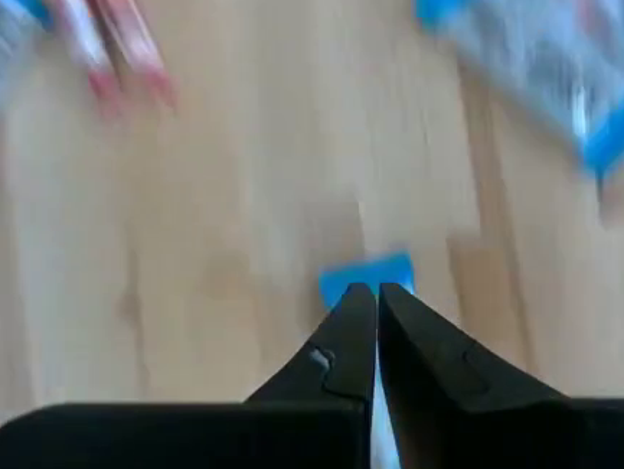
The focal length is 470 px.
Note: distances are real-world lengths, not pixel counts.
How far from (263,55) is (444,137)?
7.5 cm

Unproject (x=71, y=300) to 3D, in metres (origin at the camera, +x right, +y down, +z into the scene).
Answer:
(-0.092, 0.025, 0.185)

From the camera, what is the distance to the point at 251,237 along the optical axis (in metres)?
0.18

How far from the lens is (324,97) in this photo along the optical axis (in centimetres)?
17.6

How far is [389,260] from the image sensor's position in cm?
17.1

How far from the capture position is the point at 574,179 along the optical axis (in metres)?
0.16

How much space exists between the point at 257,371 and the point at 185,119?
9.9 centimetres

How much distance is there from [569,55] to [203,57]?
5.20 inches

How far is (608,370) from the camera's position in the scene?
161 millimetres

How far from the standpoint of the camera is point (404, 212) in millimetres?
171

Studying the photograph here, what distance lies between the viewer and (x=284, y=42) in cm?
17.8

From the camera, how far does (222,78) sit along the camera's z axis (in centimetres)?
18.0

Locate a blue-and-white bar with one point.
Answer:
(366, 277)

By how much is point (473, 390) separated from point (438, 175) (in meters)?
0.12

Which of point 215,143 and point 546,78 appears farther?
point 215,143

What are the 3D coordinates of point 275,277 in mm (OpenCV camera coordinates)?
(-13, 16, 176)
